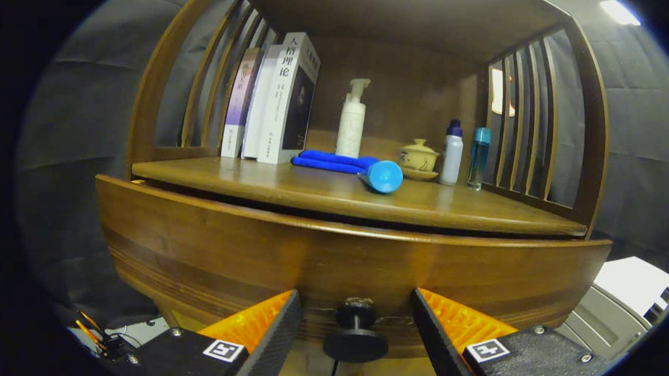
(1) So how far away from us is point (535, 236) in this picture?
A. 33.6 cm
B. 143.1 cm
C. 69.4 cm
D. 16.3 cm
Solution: D. 16.3 cm
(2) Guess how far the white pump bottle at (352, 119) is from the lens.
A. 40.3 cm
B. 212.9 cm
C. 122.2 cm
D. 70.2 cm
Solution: A. 40.3 cm
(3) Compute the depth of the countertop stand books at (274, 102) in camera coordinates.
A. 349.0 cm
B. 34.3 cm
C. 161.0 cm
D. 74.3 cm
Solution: B. 34.3 cm
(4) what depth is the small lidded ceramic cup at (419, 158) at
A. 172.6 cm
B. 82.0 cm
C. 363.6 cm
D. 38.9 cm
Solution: D. 38.9 cm
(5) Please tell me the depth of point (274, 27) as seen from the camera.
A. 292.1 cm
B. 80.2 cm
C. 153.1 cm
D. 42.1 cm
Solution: D. 42.1 cm
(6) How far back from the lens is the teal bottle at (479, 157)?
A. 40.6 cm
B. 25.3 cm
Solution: A. 40.6 cm
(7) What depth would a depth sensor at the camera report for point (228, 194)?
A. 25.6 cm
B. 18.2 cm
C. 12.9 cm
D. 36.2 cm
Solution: B. 18.2 cm
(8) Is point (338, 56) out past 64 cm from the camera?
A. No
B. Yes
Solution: A. No
